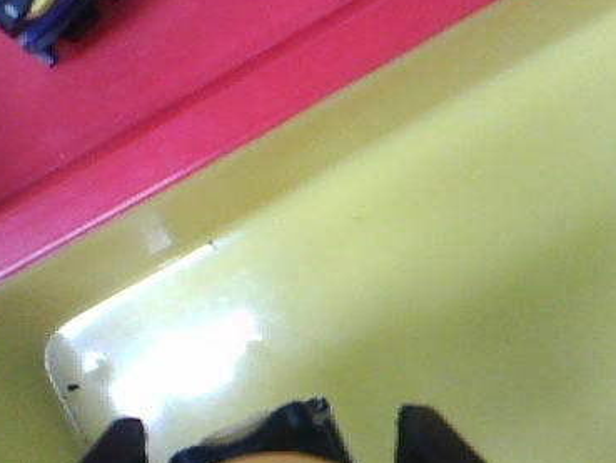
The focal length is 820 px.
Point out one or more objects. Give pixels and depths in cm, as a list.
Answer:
- yellow tray (571, 206): 21.5 cm
- red tray (237, 4): 22.2 cm

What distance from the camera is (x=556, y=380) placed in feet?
0.692

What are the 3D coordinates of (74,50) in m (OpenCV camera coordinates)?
(-0.063, -0.048, 0.220)

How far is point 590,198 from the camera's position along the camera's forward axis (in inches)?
8.48

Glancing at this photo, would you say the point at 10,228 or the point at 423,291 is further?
the point at 423,291

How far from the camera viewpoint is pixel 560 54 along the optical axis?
0.719 feet

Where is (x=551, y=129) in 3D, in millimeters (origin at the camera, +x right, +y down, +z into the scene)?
(63, -26, 217)

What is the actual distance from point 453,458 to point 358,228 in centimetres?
12.3

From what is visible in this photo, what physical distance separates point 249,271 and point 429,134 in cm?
5.9

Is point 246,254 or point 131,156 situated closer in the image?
point 131,156

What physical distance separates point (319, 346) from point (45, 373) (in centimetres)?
7.2

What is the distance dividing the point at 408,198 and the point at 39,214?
93mm

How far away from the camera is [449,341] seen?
0.213m

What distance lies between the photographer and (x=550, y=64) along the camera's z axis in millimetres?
219

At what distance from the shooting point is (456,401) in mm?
211

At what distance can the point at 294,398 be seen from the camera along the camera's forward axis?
0.212 metres

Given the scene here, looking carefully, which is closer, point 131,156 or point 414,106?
point 131,156

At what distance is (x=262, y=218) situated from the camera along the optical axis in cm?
21.5
